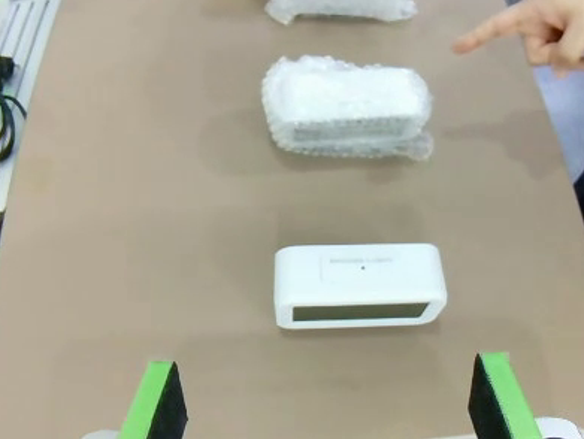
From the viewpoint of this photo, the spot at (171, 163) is 0.536 metres away.
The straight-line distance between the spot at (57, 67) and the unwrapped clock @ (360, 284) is 0.449 metres.
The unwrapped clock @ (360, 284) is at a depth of 0.407 metres.
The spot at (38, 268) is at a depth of 0.485 metres.
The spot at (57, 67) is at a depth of 0.597 metres.
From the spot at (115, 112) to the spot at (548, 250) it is 0.474 metres.
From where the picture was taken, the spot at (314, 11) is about 0.611 metres away.
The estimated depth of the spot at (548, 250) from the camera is 0.495 metres.
